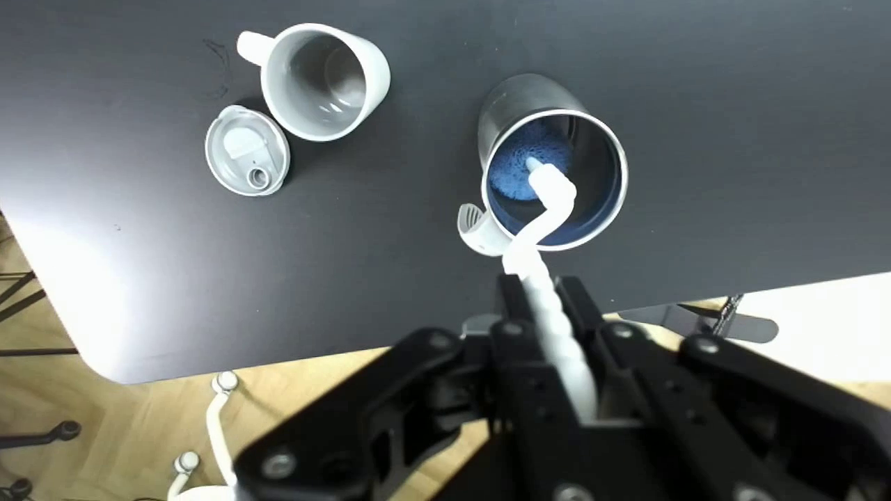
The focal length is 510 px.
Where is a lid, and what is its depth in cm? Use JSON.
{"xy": [244, 157], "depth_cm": 53.3}
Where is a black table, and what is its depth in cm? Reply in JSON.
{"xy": [389, 250], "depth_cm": 58.0}
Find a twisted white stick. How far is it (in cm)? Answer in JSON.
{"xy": [546, 305], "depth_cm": 14.9}
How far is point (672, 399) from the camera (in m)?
0.094
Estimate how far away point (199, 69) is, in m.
0.515
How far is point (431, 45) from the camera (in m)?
0.492
